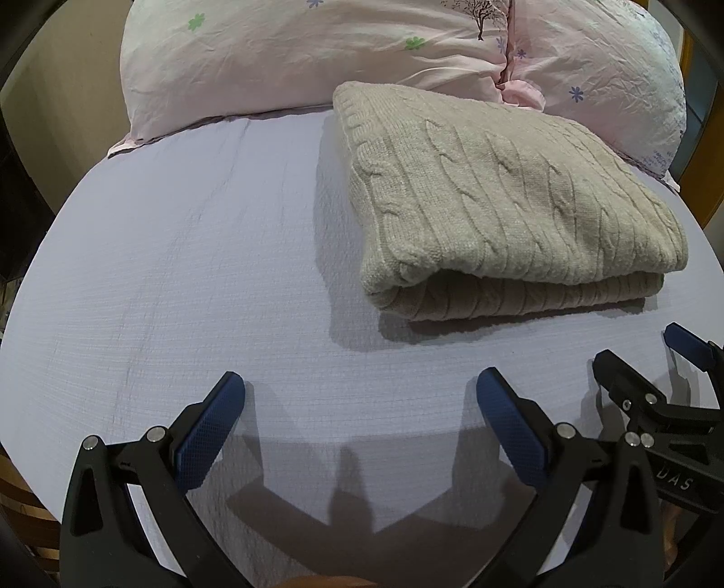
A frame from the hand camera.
how far behind the spot at pixel column 232, row 199, depth-wise, is the spot at pixel column 464, row 72?
(A) 5 centimetres (B) 10 centimetres (C) 3 centimetres (D) 2 centimetres
(A)
How far away from the viewer does the spot at pixel column 499, row 198 sit?
(A) 6 centimetres (B) 10 centimetres
(B)
Camera distance of the spot at pixel column 442, row 231?
(A) 13 centimetres (B) 20 centimetres (C) 8 centimetres (D) 6 centimetres
(C)
Say the depth of the spot at pixel column 348, row 397.
(A) 16 centimetres (B) 10 centimetres
(B)
Camera distance of the spot at pixel column 318, row 263?
(A) 35 centimetres (B) 14 centimetres (C) 55 centimetres (D) 22 centimetres
(B)
What's the distance to the spot at pixel column 326, row 361 from the camera position?
(A) 18 centimetres (B) 11 centimetres
(B)
